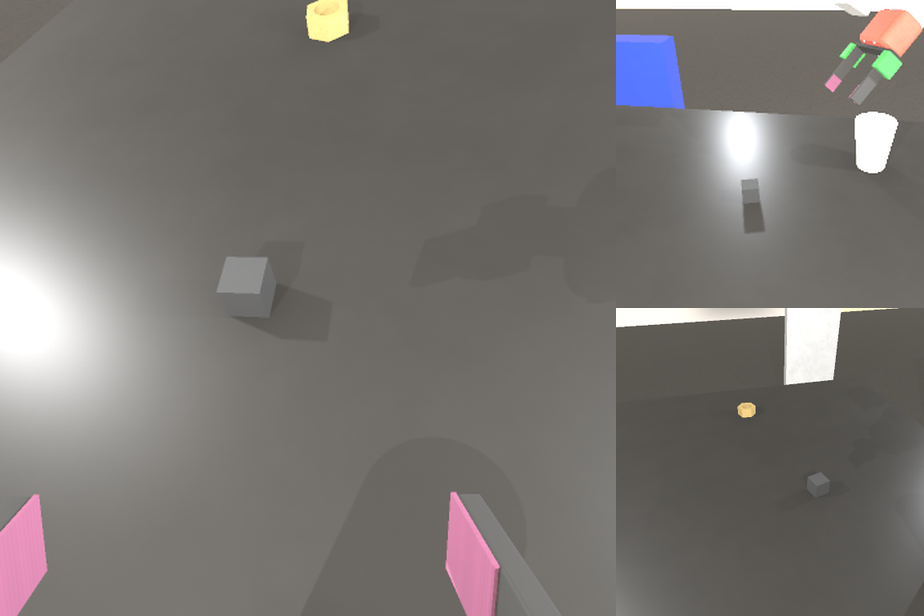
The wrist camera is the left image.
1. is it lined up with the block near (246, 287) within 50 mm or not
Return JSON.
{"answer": true}
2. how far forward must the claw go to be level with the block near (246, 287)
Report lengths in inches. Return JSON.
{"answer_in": 7.6}
